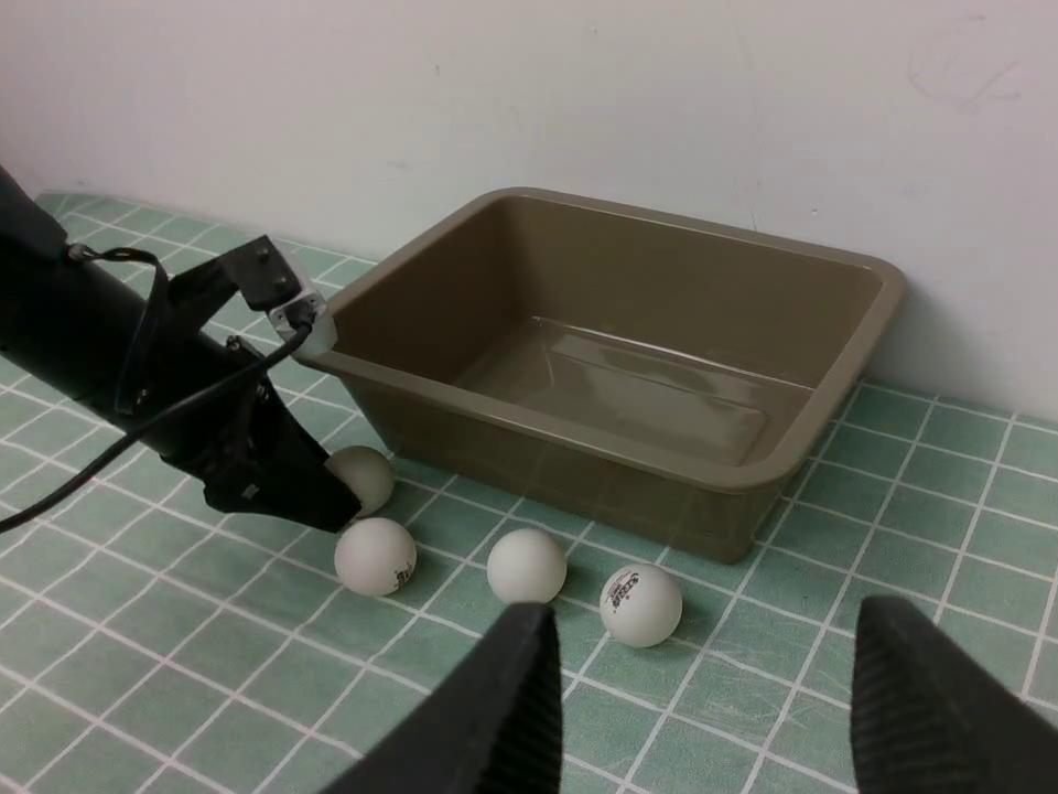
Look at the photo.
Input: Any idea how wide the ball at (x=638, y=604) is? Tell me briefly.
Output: Probably around 3.9 cm.
